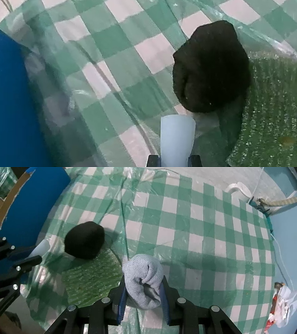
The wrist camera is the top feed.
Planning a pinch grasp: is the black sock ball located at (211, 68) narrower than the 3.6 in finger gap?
yes

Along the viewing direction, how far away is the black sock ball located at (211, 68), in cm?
15.3 cm

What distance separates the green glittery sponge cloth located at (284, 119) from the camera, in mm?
163 mm

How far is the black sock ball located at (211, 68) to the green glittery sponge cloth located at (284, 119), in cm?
6.9 cm

